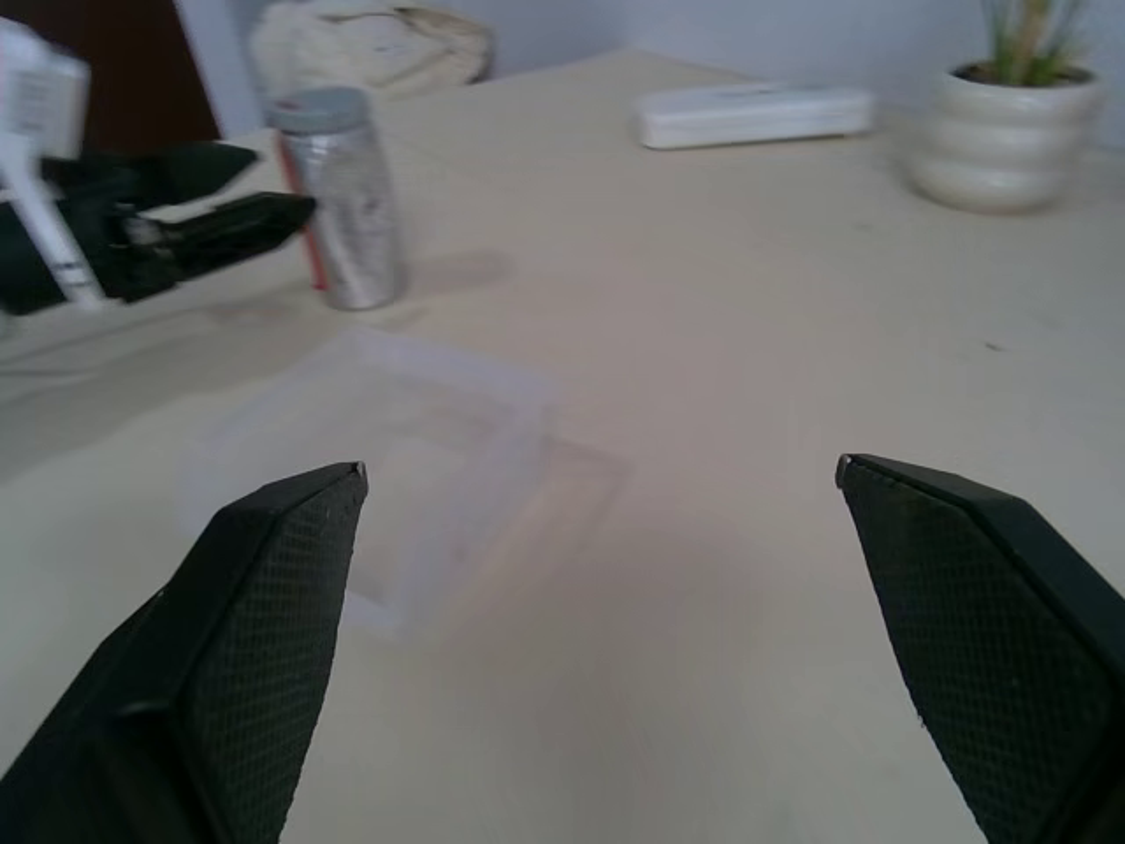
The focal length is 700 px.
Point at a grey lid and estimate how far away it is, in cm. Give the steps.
Position in the image: (319, 109)
Edges: (267, 114), (365, 107)
Span in the image = sqrt((365 - 267)^2 + (114 - 107)^2) = 98 px
Real span ≈ 5.0 cm
Depth = focal length * real span / span in the image = 700 * 5.0 / 98 = 35.7 cm
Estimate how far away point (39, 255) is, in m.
0.301
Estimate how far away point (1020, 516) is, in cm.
7.2
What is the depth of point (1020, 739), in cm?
6.4
